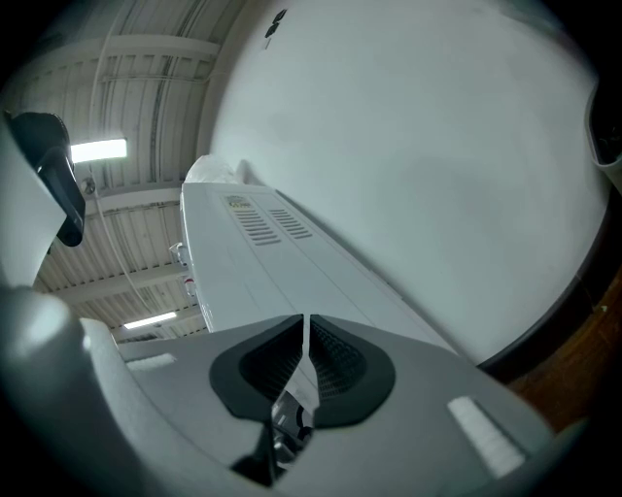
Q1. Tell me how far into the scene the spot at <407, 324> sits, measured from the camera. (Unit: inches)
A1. The spot at <407, 324> has a depth from the camera of 7.1 in.

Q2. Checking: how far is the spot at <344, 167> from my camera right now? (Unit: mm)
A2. Measured from the camera, the spot at <344, 167> is 295 mm away.

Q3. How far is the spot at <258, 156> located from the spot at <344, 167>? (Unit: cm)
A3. Measured in 3D, the distance from the spot at <258, 156> to the spot at <344, 167> is 42.0 cm.

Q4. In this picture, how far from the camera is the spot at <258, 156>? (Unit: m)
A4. The camera sees the spot at <258, 156> at a depth of 0.538 m.

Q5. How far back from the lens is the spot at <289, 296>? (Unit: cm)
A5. Along the camera's viewing axis, the spot at <289, 296> is 15.9 cm out.

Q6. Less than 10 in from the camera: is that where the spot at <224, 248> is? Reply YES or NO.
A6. YES.

